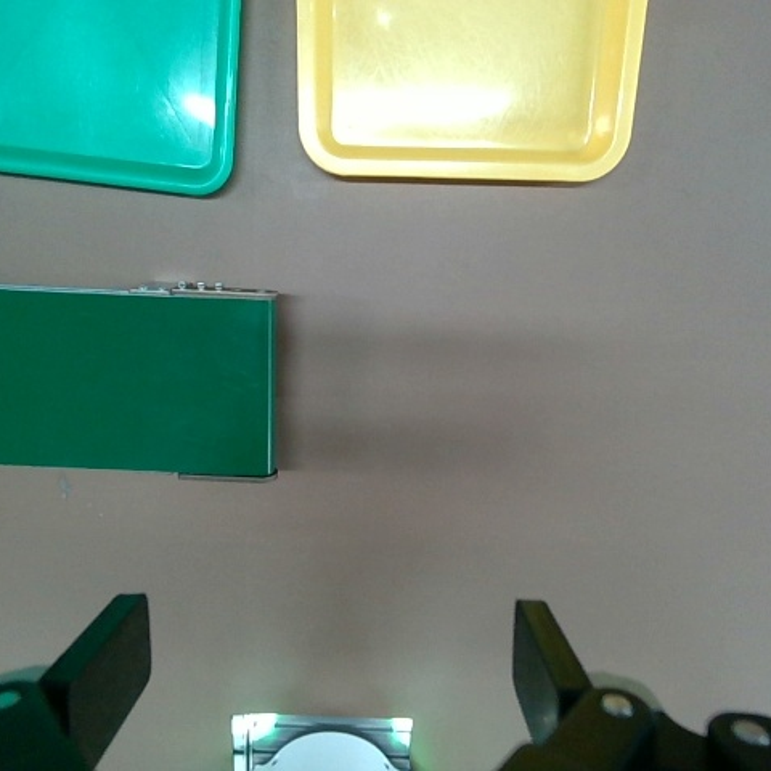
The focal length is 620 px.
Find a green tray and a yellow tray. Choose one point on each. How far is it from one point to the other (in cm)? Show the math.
Green tray: at (108, 92), depth ≈ 50.5 cm
Yellow tray: at (444, 89), depth ≈ 50.6 cm
Gap in the image plane ≈ 27.5 cm
Depth gap = 50.6 - 50.5 = 0.1 cm
Total distance = √(gap in the image plane² + depth gap²) = √(27.5² + 0.1²) = 27.5 cm
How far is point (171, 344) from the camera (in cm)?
49.6
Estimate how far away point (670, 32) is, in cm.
49.6
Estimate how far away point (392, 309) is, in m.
0.557
